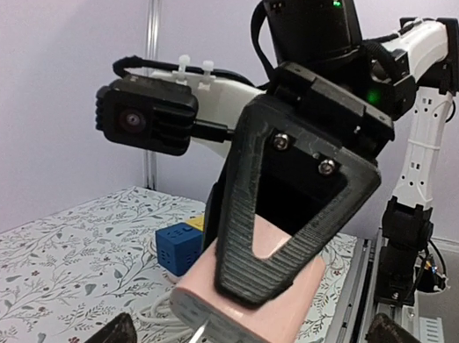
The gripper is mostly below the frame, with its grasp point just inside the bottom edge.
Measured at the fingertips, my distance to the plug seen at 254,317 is 1.7 centimeters.
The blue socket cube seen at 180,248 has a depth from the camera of 43.0 centimeters.
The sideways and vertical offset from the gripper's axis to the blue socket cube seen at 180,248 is 10.7 centimeters to the left and 18.6 centimeters down.
